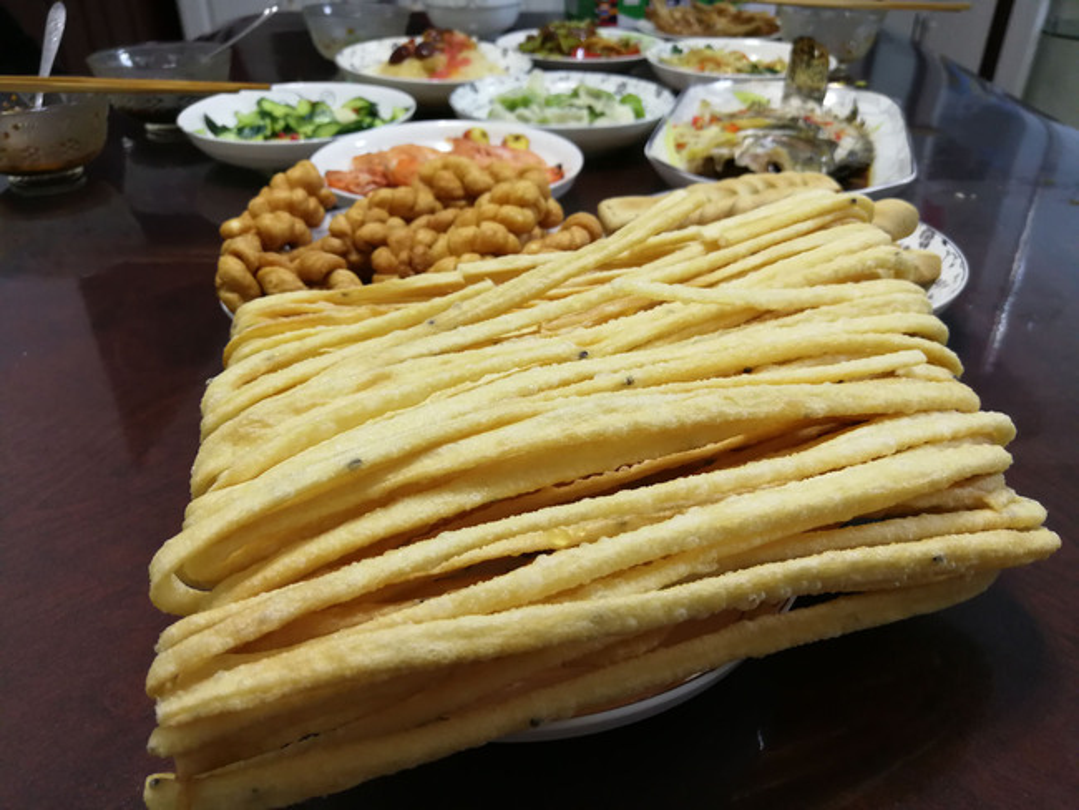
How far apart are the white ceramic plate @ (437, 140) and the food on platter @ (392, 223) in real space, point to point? 9.5 inches
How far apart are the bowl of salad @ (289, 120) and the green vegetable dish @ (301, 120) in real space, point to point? 0.5 inches
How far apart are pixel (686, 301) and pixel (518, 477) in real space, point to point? 4.6 inches
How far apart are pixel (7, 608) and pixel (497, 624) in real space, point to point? 10.1 inches
